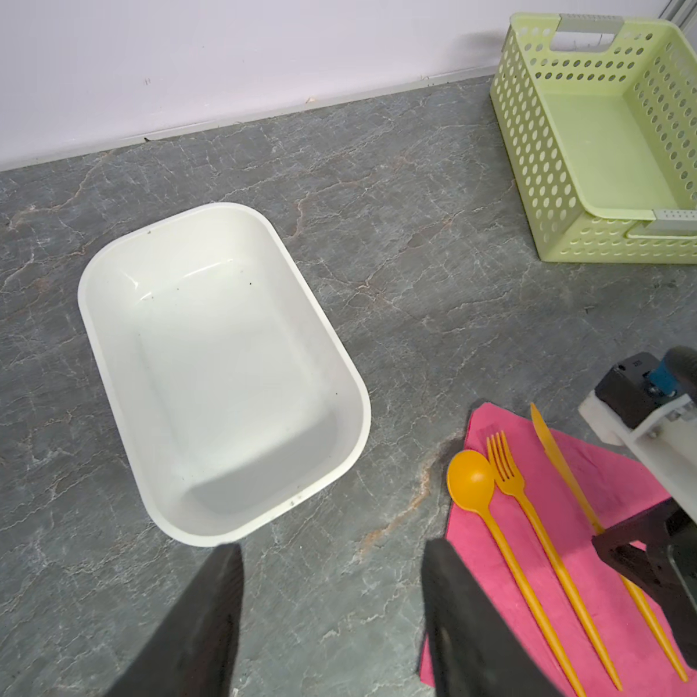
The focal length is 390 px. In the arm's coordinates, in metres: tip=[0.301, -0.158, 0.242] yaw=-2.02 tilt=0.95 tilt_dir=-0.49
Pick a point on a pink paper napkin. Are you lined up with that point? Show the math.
Pink paper napkin: at (618, 485)
Where the gripper would land if it went straight down: (305, 565)
Error right in the image ≈ 0.262 m
Error up in the image ≈ 0.054 m
Image right, in the arm's axes = (cos(yaw), sin(yaw)) = (cos(-2.02), sin(-2.02)) = (-0.434, -0.901)
Image up, in the arm's axes = (-sin(yaw), cos(yaw)) = (0.901, -0.434)
Move = error right · image right + error up · image up = 0.262 · (-0.434, -0.901) + 0.054 · (0.901, -0.434) = (-0.065, -0.259) m
Goal = tip + move = (0.301, -0.158) + (-0.065, -0.259) = (0.236, -0.417) m
Distance to move = √((-0.065)² + (-0.259)²) = 0.267 m
Lined up (within 0.02 m)? 0.267 ≥ 0.02, so no
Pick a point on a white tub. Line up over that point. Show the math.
White tub: at (235, 388)
Where the gripper would land if it went straight down: (305, 565)
Error right in the image ≈ -0.064 m
Error up in the image ≈ 0.129 m
Image right, in the arm's axes = (cos(yaw), sin(yaw)) = (cos(-2.02), sin(-2.02)) = (-0.434, -0.901)
Image up, in the arm's axes = (-sin(yaw), cos(yaw)) = (0.901, -0.434)
Move = error right · image right + error up · image up = -0.064 · (-0.434, -0.901) + 0.129 · (0.901, -0.434) = (0.144, 0.002) m
Goal = tip + move = (0.301, -0.158) + (0.144, 0.002) = (0.445, -0.156) m
Distance to move = √(0.144² + 0.002²) = 0.144 m
Already lined up (within 0.02 m)? 0.144 ≥ 0.02, so no
